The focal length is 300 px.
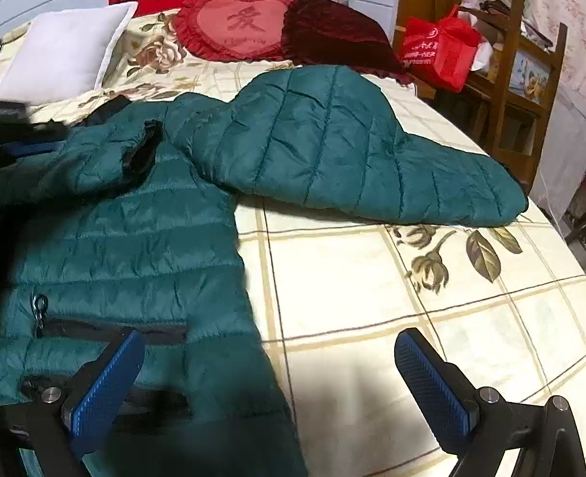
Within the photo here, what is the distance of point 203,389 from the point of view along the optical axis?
0.136m

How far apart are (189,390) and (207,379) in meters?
0.012

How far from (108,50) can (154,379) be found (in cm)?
88.3

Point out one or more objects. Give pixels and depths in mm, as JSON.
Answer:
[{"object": "red heart cushion", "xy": [235, 25], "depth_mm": 800}, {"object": "dark green quilted puffer jacket", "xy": [127, 241], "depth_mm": 203}, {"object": "flowered cream bedspread", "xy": [407, 313], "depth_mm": 208}]

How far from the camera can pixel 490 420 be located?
2.08 inches

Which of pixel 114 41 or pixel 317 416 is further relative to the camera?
pixel 114 41

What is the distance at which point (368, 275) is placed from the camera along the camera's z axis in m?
0.231

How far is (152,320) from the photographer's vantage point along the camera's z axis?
0.539 ft

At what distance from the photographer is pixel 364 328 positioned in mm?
197

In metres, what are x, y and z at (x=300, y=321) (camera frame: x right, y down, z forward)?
(0.005, 0.056, 0.197)

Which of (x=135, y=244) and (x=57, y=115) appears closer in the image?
(x=135, y=244)

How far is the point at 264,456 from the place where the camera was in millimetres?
113

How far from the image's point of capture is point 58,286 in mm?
164

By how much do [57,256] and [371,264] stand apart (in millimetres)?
256

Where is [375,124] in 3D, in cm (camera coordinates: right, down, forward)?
(8.4, -11.3, 27.5)

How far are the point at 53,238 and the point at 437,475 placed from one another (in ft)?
1.101

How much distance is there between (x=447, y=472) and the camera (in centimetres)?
12.5

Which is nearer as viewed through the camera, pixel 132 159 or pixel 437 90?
pixel 132 159
